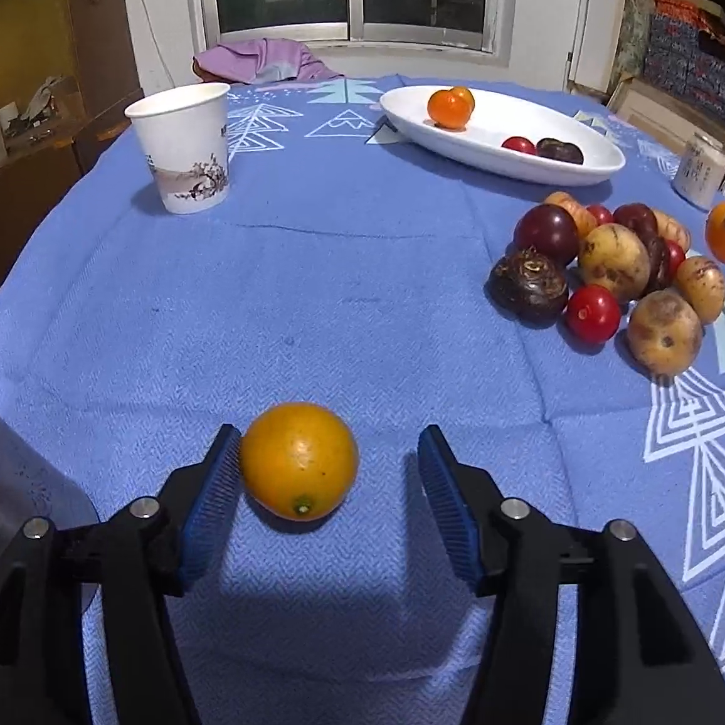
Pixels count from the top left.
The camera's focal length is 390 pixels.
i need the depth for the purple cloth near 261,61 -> about 88.0 cm
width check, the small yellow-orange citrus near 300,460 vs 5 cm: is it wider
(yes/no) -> no
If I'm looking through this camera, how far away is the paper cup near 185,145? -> about 21.3 cm
